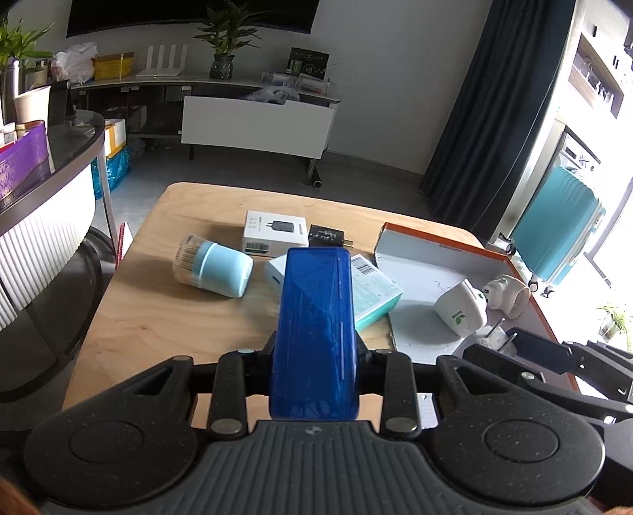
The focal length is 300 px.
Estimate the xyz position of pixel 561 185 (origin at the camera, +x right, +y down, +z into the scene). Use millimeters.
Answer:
(1181, -408, 1002)

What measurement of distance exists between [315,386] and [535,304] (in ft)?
1.184

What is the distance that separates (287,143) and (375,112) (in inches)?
24.79

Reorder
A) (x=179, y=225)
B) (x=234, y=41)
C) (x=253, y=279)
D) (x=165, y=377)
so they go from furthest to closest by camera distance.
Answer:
1. (x=234, y=41)
2. (x=179, y=225)
3. (x=253, y=279)
4. (x=165, y=377)

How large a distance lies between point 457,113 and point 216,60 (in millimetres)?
1181

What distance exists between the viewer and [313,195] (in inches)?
48.62

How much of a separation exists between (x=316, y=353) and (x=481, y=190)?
51.91 inches

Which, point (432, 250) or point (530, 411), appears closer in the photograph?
point (530, 411)

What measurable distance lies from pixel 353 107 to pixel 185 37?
927 millimetres

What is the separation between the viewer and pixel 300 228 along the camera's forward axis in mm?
333

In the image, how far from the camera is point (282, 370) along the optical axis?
94 mm

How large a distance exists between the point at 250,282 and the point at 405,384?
0.753 feet

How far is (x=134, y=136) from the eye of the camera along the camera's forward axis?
3.419ft

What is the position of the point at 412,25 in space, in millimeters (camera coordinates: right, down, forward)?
(482, -1214, 1024)

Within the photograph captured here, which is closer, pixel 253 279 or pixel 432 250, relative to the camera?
pixel 253 279

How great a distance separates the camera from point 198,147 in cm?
136.3

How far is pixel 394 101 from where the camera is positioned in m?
1.320

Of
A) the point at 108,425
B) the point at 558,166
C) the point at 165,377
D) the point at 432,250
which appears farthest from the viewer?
the point at 558,166

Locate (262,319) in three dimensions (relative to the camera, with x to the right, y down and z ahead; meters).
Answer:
(-0.047, 0.044, 0.256)

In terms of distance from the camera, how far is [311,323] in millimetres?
105

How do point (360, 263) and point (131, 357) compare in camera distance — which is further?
point (360, 263)

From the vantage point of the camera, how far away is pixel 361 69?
3.930 ft

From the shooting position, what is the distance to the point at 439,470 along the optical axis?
4.6 centimetres
